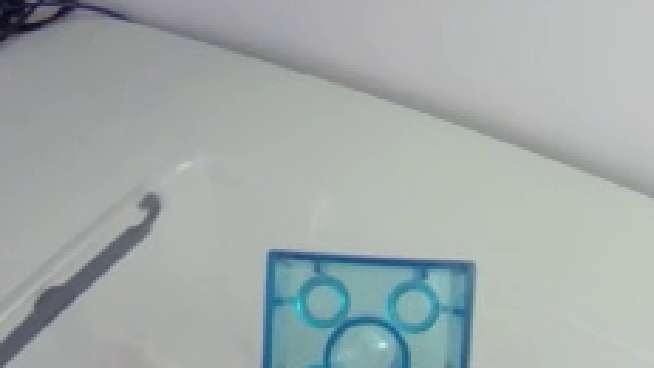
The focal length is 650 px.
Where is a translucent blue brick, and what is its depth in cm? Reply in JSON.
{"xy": [372, 363], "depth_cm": 9.5}
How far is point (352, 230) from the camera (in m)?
0.480
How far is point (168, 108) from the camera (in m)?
0.598
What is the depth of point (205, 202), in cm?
26.7
